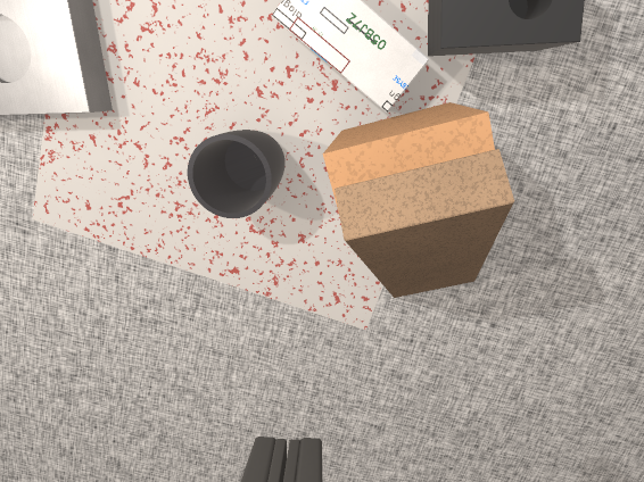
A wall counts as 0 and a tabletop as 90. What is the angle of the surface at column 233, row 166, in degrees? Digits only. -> 90
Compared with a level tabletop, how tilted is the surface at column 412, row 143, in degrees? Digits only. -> 0
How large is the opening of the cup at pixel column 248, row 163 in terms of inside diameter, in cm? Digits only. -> 5.0
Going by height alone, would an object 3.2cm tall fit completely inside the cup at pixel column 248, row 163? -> yes
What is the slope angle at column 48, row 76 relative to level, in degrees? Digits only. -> 0
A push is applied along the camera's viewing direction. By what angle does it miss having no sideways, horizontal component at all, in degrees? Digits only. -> 20
